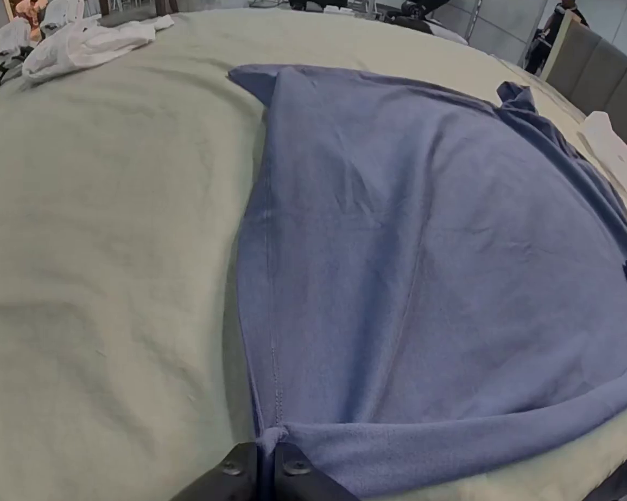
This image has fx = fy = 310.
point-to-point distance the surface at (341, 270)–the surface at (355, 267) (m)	0.01
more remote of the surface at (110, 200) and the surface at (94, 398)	surface at (110, 200)
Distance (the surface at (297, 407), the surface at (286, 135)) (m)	0.21
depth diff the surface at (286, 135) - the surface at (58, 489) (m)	0.17
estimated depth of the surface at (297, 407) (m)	0.13
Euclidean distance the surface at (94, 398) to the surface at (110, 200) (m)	0.15
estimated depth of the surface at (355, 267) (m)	0.19
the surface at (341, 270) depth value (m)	0.19
